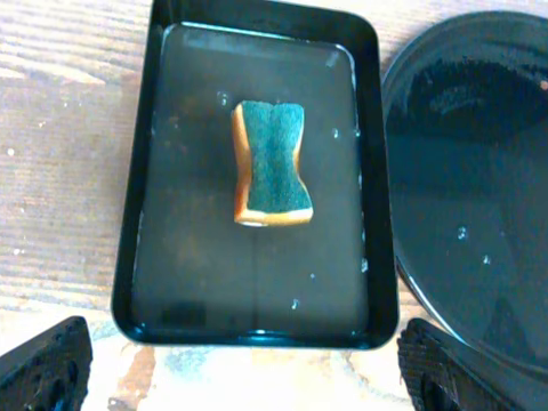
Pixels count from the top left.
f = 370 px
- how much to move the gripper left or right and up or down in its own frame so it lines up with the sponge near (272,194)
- Right 0.019 m, then down 0.038 m
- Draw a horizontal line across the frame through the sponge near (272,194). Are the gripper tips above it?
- No
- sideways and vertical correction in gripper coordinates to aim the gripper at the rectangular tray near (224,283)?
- Left 0.015 m, then down 0.097 m
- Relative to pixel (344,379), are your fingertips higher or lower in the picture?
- Higher
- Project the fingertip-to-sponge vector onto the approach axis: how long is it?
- 0.173 m
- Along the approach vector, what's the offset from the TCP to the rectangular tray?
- 0.147 m
